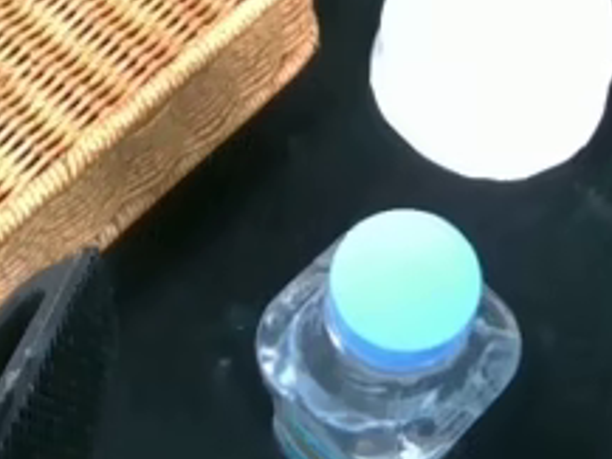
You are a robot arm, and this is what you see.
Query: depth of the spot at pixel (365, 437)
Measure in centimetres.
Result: Roughly 21.5cm from the viewpoint.
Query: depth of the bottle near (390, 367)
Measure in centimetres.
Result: Roughly 18.7cm from the viewpoint.
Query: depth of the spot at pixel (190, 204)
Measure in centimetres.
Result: Roughly 37.0cm from the viewpoint.
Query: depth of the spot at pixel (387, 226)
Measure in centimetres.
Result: Roughly 18.7cm from the viewpoint.
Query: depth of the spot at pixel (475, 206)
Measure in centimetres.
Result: Roughly 36.9cm from the viewpoint.
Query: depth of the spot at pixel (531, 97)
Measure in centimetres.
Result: Roughly 35.5cm from the viewpoint.
